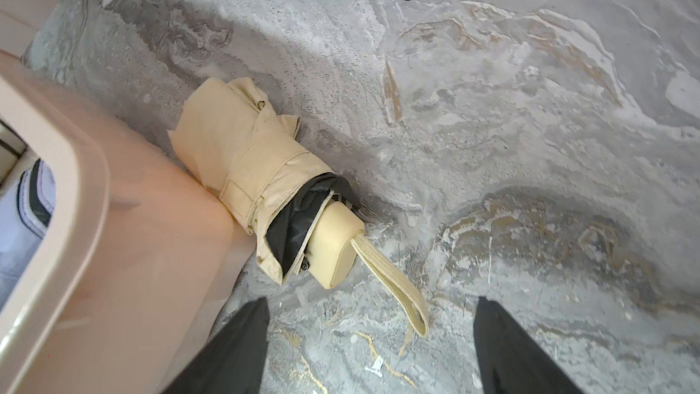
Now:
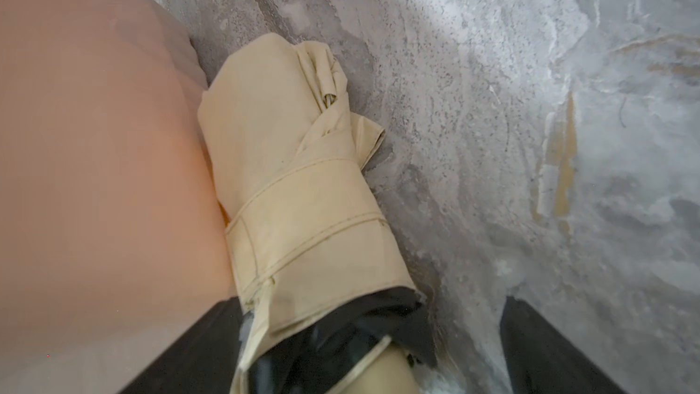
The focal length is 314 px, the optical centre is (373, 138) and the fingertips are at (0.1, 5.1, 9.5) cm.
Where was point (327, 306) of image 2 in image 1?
[295, 191]
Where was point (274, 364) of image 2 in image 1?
[278, 231]
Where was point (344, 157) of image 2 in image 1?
[281, 130]
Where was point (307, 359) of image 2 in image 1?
[295, 218]
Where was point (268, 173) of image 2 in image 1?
[240, 148]
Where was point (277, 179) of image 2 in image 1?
[246, 149]
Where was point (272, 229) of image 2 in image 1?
[252, 173]
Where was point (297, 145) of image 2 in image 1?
[252, 130]
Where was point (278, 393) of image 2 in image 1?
[285, 241]
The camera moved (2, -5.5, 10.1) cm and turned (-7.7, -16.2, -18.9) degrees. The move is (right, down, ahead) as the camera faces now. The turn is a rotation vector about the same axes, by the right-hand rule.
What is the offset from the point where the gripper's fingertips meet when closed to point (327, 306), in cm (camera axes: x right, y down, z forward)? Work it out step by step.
Same point in image 1: (295, 191)
Lens distortion: small
Corrected for the turn = (295, 191) rotated by (7.7, 16.2, 18.9) degrees = (379, 135)
Parallax in y = 135 - 306 = -171 px
Pixels from centre = 135 - 138 = -3 px
Depth = (focal length · move down - pixels from centre · move ahead) / parallax = (314 · (-5.5) - (-3) · 10.1) / (-171) = (-1727 - (-30.3)) / (-171) = -1696.7 / (-171) = 9.9 cm
Right of the camera ≈ -1.5 cm
Down from the camera ≈ 5.0 cm
Offset = (right, down, depth) - fingertips = (-1.5, 5.0, 9.9) - (0.1, 5.1, 9.5) = (-1.6, -0.1, 0.4) cm
Would the fingertips close on that exact spot? yes
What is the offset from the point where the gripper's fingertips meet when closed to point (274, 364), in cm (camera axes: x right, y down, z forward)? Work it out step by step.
Same point in image 1: (278, 231)
Lens distortion: small
Corrected for the turn = (278, 231) rotated by (7.7, 16.2, 18.9) degrees = (353, 165)
Parallax in y = 165 - 364 = -199 px
Pixels from centre = 165 - 138 = 27 px
Depth = (focal length · move down - pixels from centre · move ahead) / parallax = (314 · (-5.5) - 27 · 10.1) / (-199) = (-1727 - 272.7) / (-199) = -1999.7 / (-199) = 10.0 cm
Right of the camera ≈ -3.2 cm
Down from the camera ≈ 6.7 cm
Offset = (right, down, depth) - fingertips = (-3.2, 6.7, 10.0) - (0.1, 5.1, 9.5) = (-3.3, 1.6, 0.5) cm
Would the fingertips close on that exact spot? no
